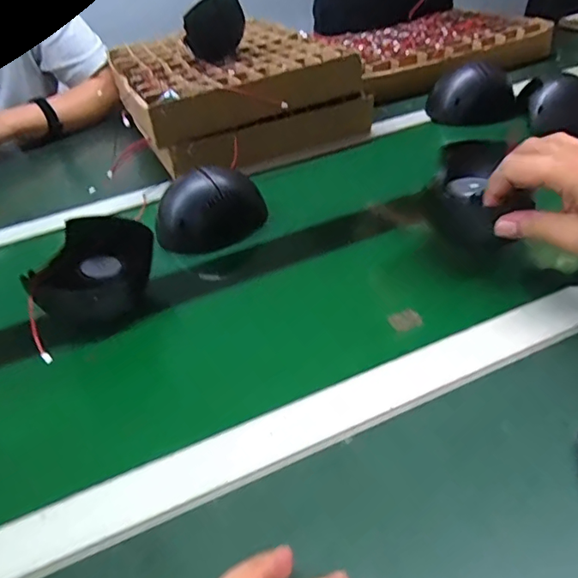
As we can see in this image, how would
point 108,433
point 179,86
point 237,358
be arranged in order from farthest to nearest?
1. point 179,86
2. point 237,358
3. point 108,433

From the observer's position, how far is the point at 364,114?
30.15 inches

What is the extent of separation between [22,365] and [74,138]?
62.5cm

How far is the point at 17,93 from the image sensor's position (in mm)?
971

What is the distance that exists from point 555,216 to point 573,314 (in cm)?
8.9

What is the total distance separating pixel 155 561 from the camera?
1.010 ft

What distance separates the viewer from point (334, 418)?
0.368 meters

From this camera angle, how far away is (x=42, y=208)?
2.768 ft

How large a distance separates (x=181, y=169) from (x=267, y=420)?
0.435 metres

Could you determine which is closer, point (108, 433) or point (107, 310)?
point (107, 310)

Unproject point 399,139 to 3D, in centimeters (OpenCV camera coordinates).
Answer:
(16.6, -22.6, 79.7)

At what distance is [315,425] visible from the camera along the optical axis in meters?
0.364

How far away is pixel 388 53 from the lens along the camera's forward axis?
930 mm

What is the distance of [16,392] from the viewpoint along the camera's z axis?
0.477 metres

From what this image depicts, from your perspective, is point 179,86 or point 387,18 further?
point 387,18

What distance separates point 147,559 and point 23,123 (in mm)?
790

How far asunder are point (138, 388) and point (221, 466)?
230 millimetres

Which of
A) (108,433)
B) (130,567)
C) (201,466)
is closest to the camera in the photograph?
(130,567)

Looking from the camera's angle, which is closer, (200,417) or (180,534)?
(180,534)

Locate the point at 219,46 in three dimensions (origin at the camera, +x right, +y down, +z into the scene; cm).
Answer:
(-10.5, -36.9, 80.4)

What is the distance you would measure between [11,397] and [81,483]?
101 mm

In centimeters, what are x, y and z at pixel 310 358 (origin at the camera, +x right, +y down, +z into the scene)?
(2.3, 7.7, 58.3)

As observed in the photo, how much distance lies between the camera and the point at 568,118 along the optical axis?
0.730 meters
